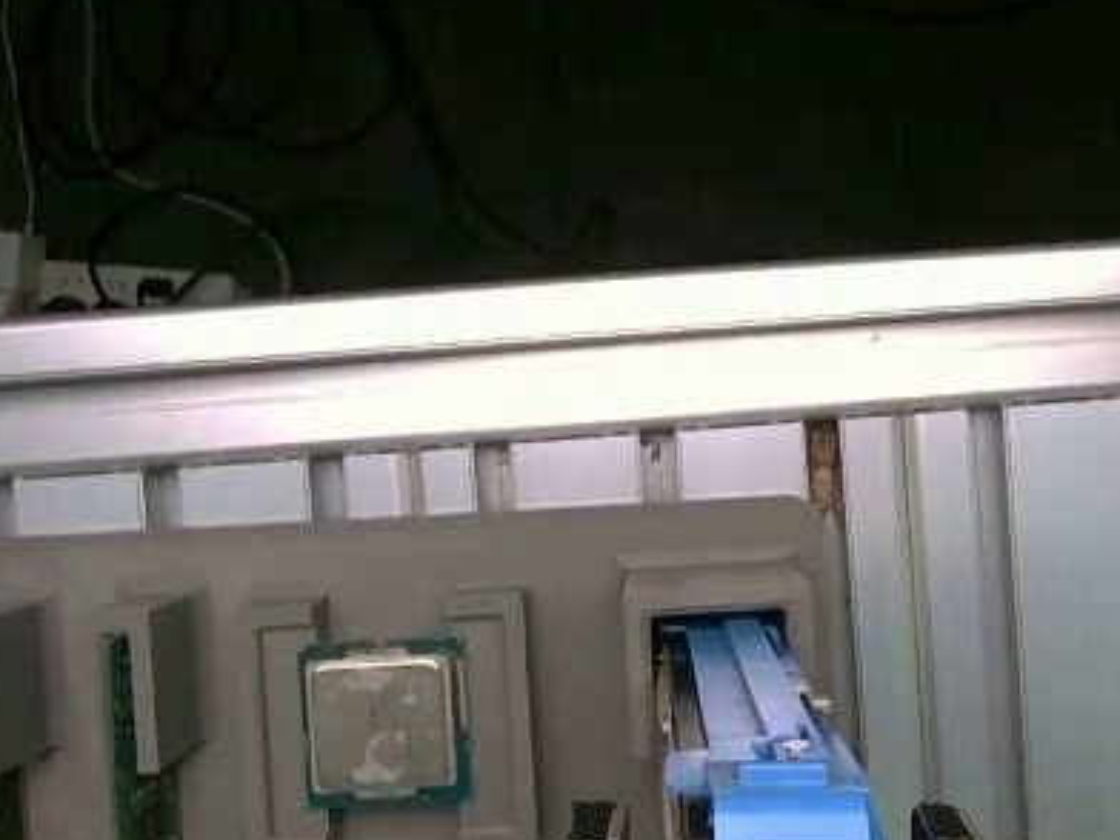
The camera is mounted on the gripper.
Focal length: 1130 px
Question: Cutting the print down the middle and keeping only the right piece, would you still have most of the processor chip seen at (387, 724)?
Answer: No.

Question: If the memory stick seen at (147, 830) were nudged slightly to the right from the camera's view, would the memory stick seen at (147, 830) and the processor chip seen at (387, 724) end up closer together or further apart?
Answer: Closer together.

